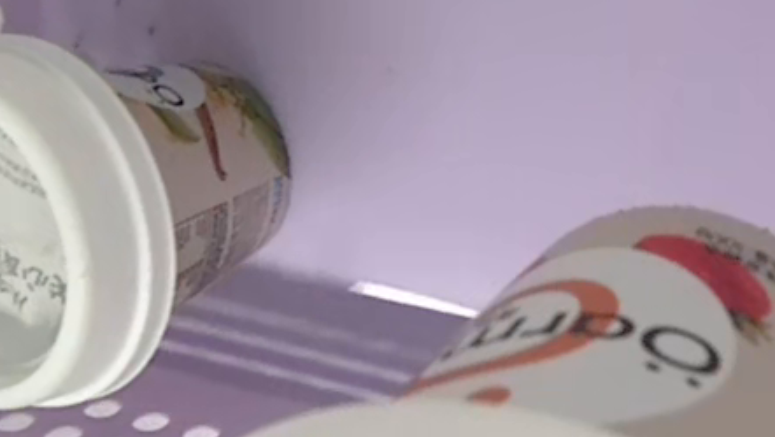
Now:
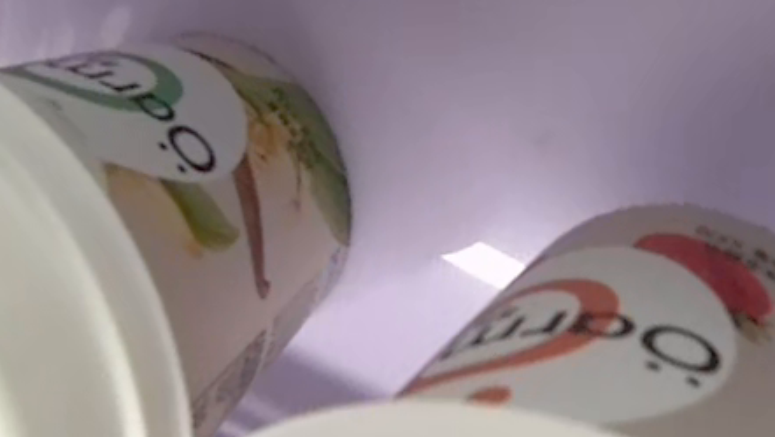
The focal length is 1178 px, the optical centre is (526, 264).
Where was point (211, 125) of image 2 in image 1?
[180, 86]
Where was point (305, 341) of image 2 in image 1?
[267, 255]
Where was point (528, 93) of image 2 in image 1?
[379, 48]
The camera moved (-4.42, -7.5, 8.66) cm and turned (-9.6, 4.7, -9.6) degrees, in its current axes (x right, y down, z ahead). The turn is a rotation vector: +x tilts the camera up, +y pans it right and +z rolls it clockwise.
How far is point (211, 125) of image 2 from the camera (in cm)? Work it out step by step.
In image 1: (180, 86)
Lens distortion: small, but non-square pixels can throw off triangulation
Depth ≈ 15.7 cm
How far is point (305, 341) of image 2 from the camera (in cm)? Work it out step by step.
In image 1: (267, 255)
Lens distortion: small
Without the rotation = (267, 255) rotated by (9.6, -4.7, 9.6) degrees = (180, 0)
Disparity in y = 0 − 341 = -341 px
Pixels from centre = 0 − 264 = -264 px
Depth = (focal length × move down − pixels from centre × move ahead) / disparity = (1178 × (-7.5) − (-264) × 8.66) / (-341) = (-8835 − (-2286.24)) / (-341) = -6548.76 / (-341) = 19.2 cm
